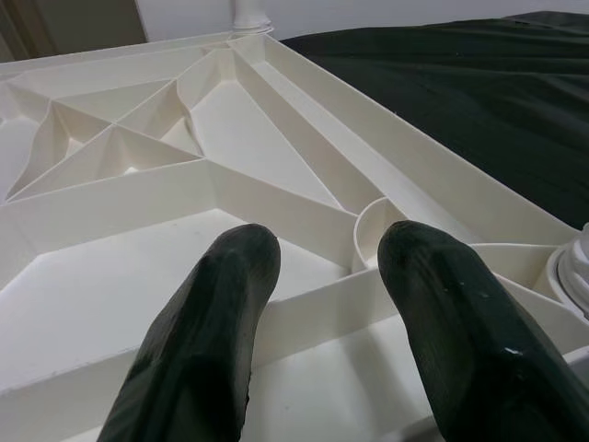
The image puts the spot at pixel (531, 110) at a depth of 31 centimeters.
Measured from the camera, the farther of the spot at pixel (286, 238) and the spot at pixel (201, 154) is the spot at pixel (201, 154).
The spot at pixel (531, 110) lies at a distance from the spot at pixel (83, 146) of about 34 centimeters.
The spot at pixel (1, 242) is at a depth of 17 centimeters.
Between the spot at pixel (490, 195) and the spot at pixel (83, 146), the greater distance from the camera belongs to the spot at pixel (83, 146).
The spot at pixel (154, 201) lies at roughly 19 centimeters from the camera.
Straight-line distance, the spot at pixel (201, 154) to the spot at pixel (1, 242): 12 centimeters.
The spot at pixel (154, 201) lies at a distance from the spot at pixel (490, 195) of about 16 centimeters.
